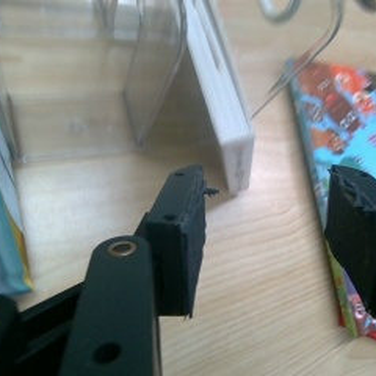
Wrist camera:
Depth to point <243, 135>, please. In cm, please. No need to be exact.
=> 15 cm
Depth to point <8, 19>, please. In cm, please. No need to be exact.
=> 26 cm
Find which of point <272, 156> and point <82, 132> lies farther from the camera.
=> point <272, 156>
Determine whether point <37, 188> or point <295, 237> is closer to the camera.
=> point <37, 188>
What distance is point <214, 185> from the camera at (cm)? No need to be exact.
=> 27 cm
